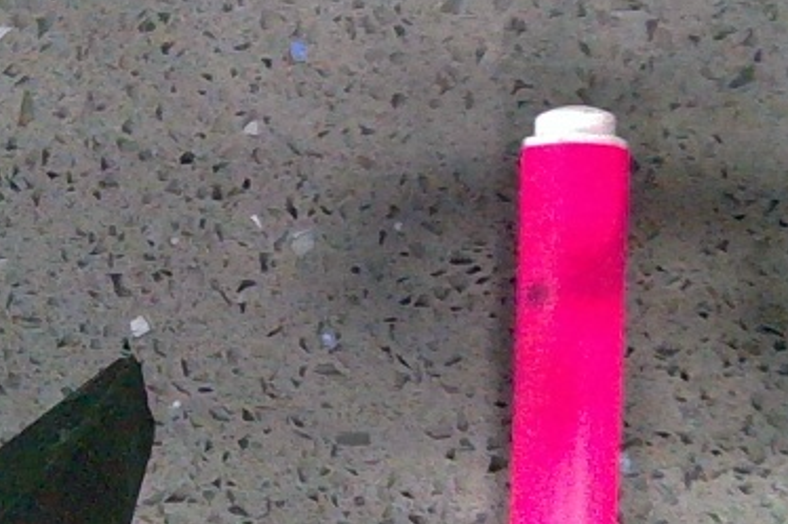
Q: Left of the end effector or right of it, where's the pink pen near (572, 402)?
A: Right.
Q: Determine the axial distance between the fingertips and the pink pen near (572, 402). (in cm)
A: Approx. 1.3 cm.
